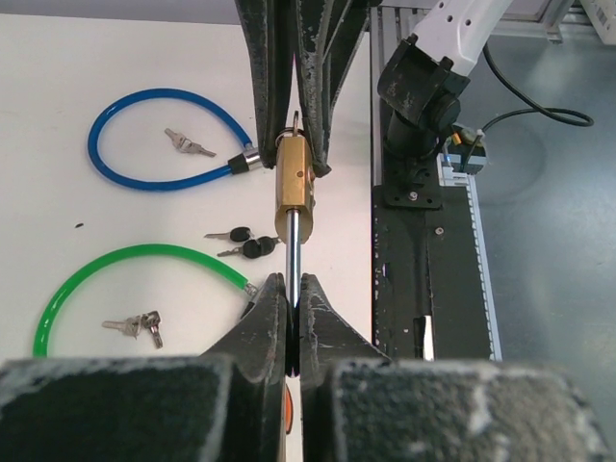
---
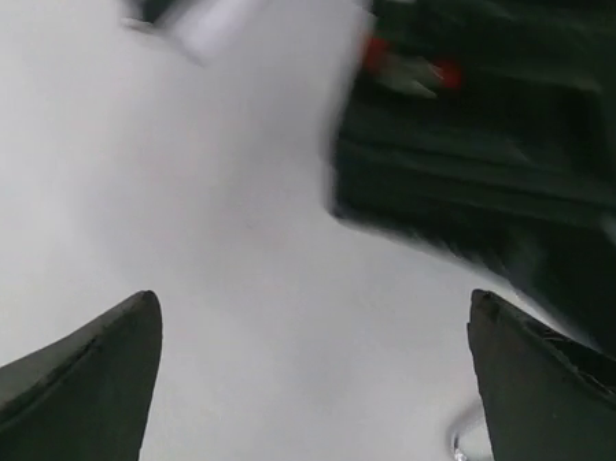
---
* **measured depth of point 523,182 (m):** 0.11
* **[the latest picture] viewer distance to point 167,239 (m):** 0.32
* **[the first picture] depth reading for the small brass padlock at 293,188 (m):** 0.13
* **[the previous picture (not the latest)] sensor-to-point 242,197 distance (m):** 0.52
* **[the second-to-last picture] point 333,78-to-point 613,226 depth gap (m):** 0.34
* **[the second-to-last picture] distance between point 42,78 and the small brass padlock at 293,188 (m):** 0.67
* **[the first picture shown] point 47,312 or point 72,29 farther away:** point 72,29
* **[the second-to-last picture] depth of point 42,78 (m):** 0.62
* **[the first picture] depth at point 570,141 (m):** 0.57
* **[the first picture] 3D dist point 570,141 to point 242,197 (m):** 0.45
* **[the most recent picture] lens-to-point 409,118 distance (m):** 0.12
